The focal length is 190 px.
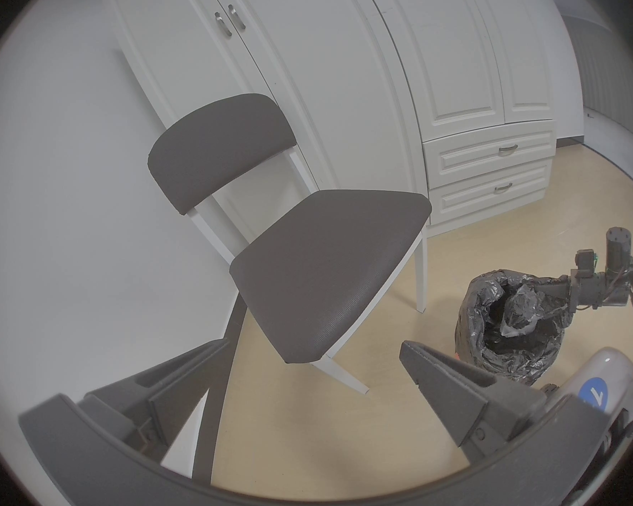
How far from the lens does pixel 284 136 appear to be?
47.3cm

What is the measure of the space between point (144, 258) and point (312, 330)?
26.79 inches

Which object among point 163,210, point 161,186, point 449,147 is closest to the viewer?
point 161,186

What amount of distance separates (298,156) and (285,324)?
0.54 metres

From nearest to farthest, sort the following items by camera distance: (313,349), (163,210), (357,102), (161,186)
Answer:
(313,349) → (161,186) → (357,102) → (163,210)

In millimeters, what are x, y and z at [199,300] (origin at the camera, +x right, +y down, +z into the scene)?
(-502, 205, 704)

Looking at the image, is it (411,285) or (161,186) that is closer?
(161,186)

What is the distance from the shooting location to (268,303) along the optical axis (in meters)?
0.29

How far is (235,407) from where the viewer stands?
566mm

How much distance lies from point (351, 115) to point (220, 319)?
0.96 metres

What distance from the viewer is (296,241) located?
0.40m

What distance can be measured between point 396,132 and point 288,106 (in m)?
0.35

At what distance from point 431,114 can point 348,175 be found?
363 mm

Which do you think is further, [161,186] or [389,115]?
[389,115]

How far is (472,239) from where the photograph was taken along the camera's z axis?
682 millimetres

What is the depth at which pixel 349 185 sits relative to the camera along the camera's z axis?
25.59 inches

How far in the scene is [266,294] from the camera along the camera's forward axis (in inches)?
12.26

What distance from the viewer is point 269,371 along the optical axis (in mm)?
649

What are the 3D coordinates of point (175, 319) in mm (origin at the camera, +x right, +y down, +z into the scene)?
(-528, 251, 567)

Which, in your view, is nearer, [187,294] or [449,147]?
[449,147]

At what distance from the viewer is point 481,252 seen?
2.038 feet

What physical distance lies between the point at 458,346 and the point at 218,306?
0.91 m

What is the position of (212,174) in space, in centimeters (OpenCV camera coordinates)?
(-25.0, -18.9, 39.1)
